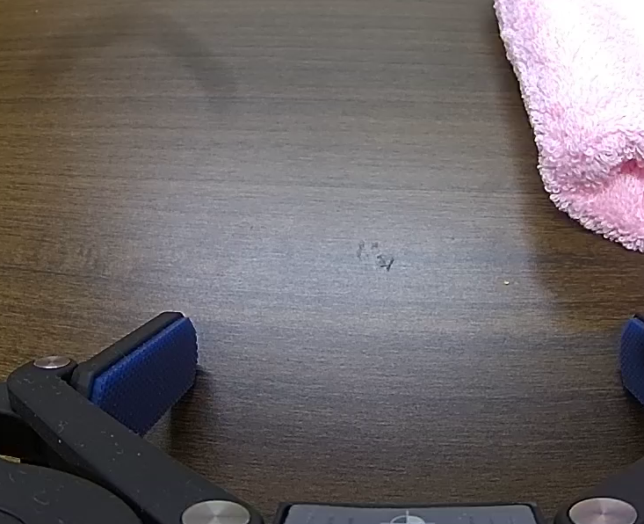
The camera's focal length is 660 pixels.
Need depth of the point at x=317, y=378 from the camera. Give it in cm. Roughly 14.9 centimetres from the viewpoint.
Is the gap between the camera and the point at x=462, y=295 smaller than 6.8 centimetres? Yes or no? No
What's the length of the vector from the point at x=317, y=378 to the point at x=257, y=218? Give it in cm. Somewhere around 5.7 centimetres.
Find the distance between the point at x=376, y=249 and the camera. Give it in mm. The camera is 175 millimetres from the point at x=376, y=249.
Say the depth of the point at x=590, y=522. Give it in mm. I'd estimate 62 millimetres.
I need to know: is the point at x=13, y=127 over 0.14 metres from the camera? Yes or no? Yes
